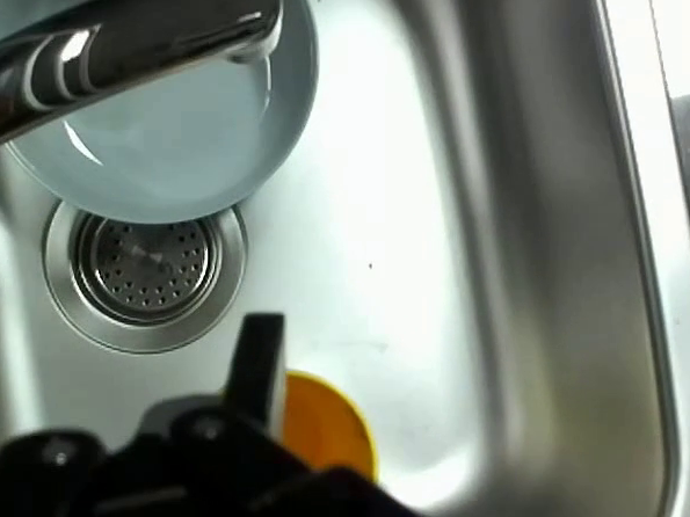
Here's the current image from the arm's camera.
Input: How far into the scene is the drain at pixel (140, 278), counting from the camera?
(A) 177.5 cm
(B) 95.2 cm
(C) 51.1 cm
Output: C
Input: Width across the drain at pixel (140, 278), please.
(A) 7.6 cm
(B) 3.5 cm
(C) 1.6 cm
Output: A
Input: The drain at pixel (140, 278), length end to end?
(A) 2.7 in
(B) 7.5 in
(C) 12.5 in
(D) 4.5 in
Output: D
